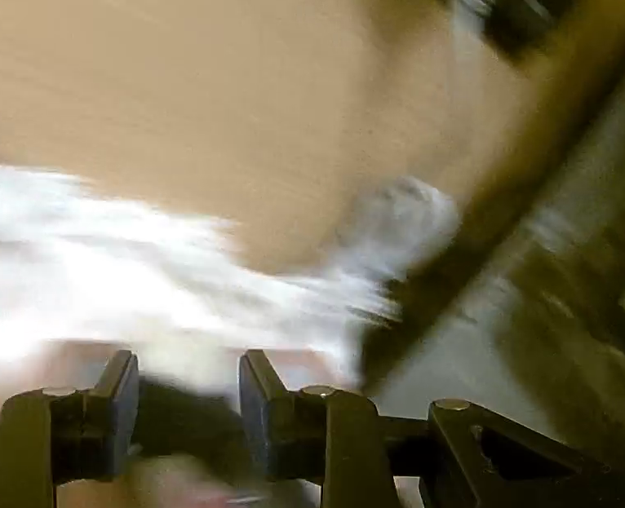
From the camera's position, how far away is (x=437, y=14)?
360 millimetres

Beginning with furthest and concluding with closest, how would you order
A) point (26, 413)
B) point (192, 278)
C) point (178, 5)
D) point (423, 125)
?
point (423, 125) > point (192, 278) > point (178, 5) > point (26, 413)

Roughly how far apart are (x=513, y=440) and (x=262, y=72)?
0.283 m

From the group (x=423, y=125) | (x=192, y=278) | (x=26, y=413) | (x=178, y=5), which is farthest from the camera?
(x=423, y=125)

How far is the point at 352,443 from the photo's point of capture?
87mm

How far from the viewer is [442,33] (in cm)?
37.1

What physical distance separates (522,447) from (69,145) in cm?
28.1

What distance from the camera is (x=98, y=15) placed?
26.5cm

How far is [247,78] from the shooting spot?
32.9 centimetres

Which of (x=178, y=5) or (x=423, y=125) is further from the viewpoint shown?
(x=423, y=125)

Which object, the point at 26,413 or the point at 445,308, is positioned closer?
the point at 26,413

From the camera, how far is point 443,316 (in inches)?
15.43

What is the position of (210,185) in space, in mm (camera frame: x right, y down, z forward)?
(-61, -41, 361)

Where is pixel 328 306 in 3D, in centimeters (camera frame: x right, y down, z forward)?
(1.1, 3.4, 39.7)

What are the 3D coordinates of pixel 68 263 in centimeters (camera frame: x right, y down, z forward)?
(-12.9, 0.6, 30.5)

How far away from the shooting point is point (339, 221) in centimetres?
42.4

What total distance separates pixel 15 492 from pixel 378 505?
0.152ft

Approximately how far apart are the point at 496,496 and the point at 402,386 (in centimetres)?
32.8

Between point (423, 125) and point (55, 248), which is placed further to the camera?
point (423, 125)

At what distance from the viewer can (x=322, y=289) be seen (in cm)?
39.2

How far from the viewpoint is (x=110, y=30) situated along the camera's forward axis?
0.273 metres

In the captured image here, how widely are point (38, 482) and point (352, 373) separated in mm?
352
